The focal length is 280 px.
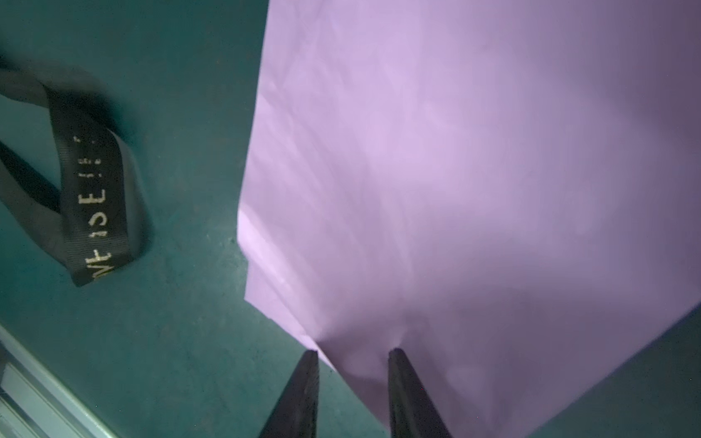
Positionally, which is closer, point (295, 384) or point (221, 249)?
point (295, 384)

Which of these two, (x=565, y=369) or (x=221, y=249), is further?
(x=221, y=249)

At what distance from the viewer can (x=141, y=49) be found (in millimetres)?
144

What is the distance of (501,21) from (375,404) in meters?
0.153

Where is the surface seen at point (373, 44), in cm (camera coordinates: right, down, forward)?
(0.9, -6.2, 10.3)

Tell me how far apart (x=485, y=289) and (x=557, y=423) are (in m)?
0.054

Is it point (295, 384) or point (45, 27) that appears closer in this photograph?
point (295, 384)

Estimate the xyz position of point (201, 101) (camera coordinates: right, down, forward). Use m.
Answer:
(-0.074, -0.055, 0.138)

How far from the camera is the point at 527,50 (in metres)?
0.097

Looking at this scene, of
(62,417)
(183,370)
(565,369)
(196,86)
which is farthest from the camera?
(62,417)

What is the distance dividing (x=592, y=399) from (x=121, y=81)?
25.7cm

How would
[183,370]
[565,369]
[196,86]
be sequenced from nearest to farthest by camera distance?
[565,369] < [196,86] < [183,370]

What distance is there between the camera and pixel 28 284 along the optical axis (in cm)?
18.8

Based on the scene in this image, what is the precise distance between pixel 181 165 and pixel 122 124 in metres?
0.045

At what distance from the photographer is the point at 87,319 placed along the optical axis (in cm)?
17.6

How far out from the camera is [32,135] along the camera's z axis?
173 mm

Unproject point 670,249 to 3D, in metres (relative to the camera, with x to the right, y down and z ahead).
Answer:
(0.108, 0.010, 0.094)

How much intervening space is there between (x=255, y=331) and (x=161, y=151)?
10.1 cm

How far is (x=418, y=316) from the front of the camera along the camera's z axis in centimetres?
12.1

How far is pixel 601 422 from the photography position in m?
0.105

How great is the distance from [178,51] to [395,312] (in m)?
0.159

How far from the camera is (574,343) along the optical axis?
0.348 feet

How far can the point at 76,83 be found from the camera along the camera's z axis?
0.159 m
